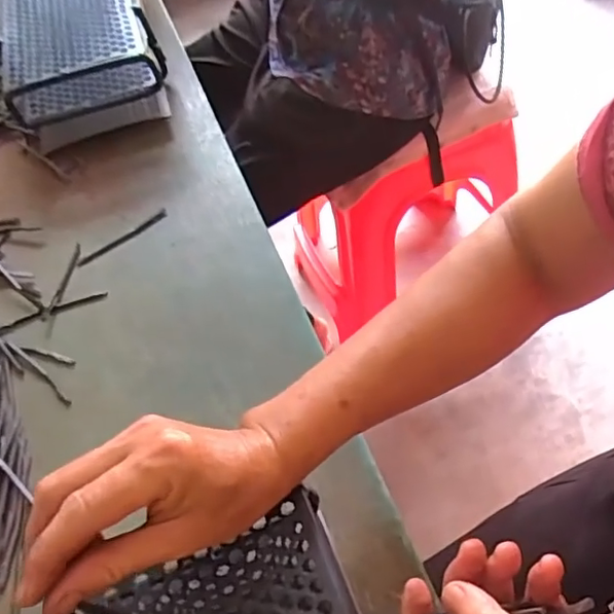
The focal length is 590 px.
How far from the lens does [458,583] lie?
0.263 m

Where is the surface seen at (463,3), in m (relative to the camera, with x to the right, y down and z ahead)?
(0.206, -0.386, 0.771)

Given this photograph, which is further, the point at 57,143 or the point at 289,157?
the point at 289,157

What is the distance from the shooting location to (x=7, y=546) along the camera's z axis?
441 mm

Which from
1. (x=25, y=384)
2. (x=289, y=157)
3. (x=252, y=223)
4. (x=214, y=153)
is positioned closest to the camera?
(x=25, y=384)

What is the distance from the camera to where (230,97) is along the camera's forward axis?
98.8 centimetres

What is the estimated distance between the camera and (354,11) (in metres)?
0.734

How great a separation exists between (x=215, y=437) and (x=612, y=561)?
28.4 cm

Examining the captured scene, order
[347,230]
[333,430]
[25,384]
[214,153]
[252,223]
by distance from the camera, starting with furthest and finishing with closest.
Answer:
1. [347,230]
2. [214,153]
3. [252,223]
4. [25,384]
5. [333,430]

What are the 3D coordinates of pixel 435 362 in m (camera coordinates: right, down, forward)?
(0.080, 0.035, 0.351)

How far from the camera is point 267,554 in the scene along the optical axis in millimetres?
316

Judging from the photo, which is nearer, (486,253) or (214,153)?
(486,253)

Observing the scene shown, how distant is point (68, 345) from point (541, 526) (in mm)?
416

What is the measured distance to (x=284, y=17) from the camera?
80.1 cm

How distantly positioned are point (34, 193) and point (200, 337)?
285mm

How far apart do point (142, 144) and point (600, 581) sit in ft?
2.052

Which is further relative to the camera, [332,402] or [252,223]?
[252,223]

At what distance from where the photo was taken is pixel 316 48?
776 millimetres

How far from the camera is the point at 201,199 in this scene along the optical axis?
637mm

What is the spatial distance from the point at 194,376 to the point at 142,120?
34.2 cm

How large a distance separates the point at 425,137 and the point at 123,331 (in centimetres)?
52.5

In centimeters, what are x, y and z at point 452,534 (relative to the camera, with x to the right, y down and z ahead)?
(26.0, 40.6, 100.0)

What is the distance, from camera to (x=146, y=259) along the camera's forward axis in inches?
23.21
